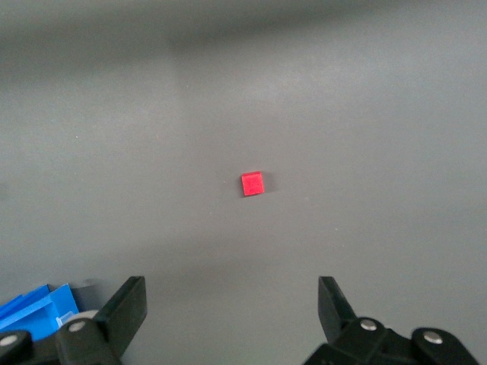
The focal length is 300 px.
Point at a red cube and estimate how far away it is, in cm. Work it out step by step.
Pixel: (253, 182)
Edges: (251, 172), (254, 194)
Size in the image = sqrt((254 - 251)^2 + (194 - 172)^2) = 22 px
Real size: about 4.2 cm
Depth = focal length * real size / size in the image = 300 * 4.2 / 22 = 57.3 cm
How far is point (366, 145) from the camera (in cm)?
55.8
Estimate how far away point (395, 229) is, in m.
0.582
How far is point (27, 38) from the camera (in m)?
0.531
